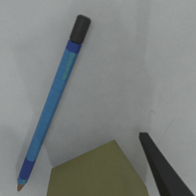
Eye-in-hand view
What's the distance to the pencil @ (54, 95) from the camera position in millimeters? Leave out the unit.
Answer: 119
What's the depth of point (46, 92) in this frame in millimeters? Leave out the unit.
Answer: 125
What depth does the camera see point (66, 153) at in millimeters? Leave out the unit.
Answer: 147
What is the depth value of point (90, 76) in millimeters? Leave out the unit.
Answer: 122
